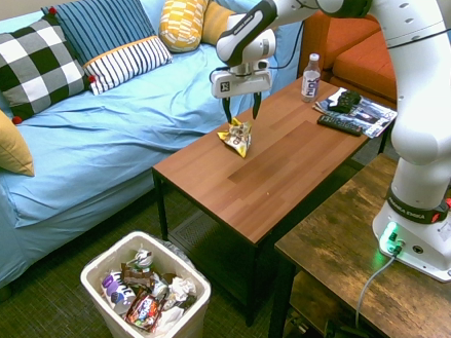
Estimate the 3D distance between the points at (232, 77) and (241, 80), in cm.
3.6
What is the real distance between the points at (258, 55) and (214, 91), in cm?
19.9
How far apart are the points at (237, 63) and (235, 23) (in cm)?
14.9
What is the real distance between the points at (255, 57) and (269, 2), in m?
0.20
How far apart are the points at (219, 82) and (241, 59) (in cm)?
16.7
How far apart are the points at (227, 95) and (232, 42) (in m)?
0.24
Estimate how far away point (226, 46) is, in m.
1.10
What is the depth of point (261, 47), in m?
1.14
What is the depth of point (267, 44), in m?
1.15
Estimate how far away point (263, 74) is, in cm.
130.9
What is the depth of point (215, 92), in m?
1.27
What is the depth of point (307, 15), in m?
0.98
